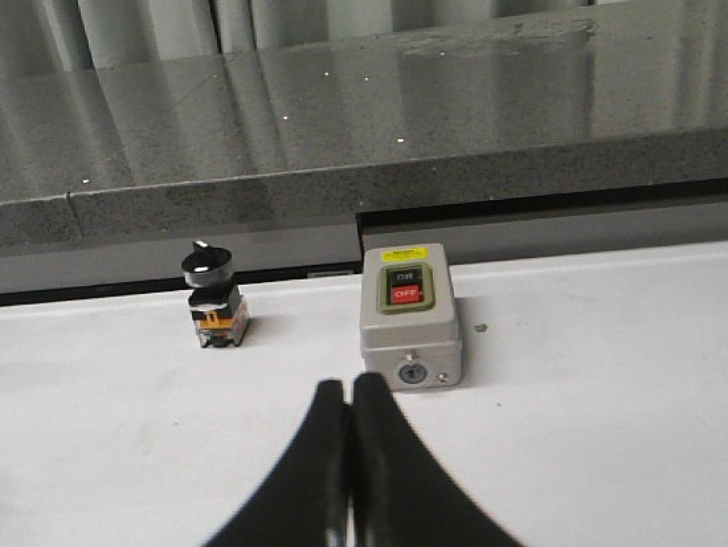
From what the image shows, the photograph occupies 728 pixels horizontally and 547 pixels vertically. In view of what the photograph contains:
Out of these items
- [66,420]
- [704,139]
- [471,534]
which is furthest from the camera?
[704,139]

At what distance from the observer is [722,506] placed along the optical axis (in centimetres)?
29.8

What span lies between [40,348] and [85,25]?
68.4 centimetres

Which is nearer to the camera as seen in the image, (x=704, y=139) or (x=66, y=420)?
(x=66, y=420)

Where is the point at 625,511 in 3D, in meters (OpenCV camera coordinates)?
(0.118, 0.108, 0.302)

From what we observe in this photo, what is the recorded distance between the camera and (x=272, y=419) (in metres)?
0.392

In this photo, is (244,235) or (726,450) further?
(244,235)

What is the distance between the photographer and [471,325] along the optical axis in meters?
0.447

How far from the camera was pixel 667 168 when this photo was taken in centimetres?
46.4

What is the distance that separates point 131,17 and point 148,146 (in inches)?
20.71

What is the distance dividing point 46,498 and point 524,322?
0.306 meters

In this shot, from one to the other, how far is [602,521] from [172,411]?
253 millimetres

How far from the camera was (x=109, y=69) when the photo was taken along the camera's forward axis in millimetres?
1012

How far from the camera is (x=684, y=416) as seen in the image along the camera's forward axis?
34.7 cm

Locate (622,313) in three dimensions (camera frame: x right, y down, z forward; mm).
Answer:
(172, 26, 436)

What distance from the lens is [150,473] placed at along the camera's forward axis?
36.6cm

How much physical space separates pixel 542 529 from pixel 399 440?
24.2cm

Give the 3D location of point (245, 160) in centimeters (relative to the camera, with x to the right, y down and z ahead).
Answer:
(-9.6, -9.2, 52.3)

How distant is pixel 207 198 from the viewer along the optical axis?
0.496 meters

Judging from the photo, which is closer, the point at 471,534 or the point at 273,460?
the point at 471,534

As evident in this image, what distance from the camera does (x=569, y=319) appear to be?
0.436 metres

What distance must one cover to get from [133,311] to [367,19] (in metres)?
0.667

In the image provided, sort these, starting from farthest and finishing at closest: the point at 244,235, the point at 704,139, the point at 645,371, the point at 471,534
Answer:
the point at 244,235, the point at 704,139, the point at 645,371, the point at 471,534
